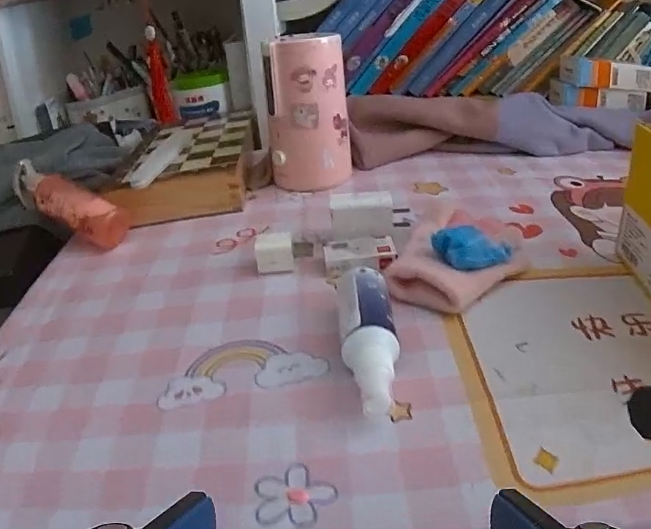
<question>How far does the camera sit from pixel (x=61, y=265)? In meters, please. A rough figure will do.</question>
<answer>About 0.49 m</answer>
<question>Determine the distance from pixel (x=404, y=229) to pixel (x=175, y=72). In meters, please. A rough figure will do.</question>
<answer>About 0.57 m</answer>
<question>Quick one: depth of pixel (x=137, y=522)? In meters, please. A rough figure will do.</question>
<answer>About 0.23 m</answer>
<question>Who's closer to the camera, pixel (x=325, y=59) or pixel (x=175, y=72)?</question>
<answer>Pixel (x=325, y=59)</answer>
<question>From the camera, how far is pixel (x=605, y=210)? In meters, please. A rough figure will do.</question>
<answer>About 0.50 m</answer>
<question>Along the camera's optical axis, how much farther is pixel (x=89, y=91) than pixel (x=404, y=229)? In meters, please. A rough figure will do.</question>
<answer>About 0.39 m</answer>
